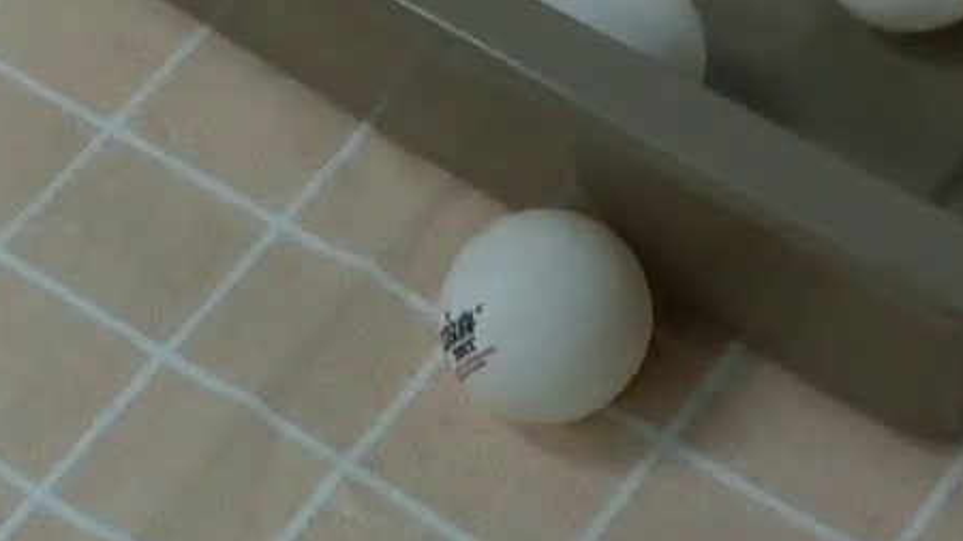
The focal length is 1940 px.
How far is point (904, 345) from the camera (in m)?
0.333
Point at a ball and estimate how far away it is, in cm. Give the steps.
Pixel: (548, 311)
Edges: (546, 210), (546, 424)
Apparent span = 424 - 210 = 214 px
Real span ~ 4.0 cm
Depth = focal length * real span / apparent span = 1940 * 4.0 / 214 = 36.3 cm
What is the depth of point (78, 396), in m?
0.397
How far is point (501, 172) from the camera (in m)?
0.386
